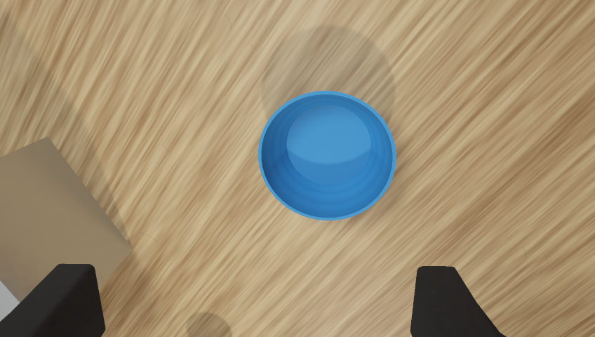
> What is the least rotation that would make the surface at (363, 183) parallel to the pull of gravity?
30 deg.
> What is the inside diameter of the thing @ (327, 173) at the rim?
2.1 in.
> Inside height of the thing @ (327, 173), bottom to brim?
0.7 in.
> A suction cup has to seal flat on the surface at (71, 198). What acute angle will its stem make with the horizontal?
0 deg.
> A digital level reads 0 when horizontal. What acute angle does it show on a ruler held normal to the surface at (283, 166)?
31 deg.
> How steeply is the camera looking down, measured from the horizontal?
67 deg.
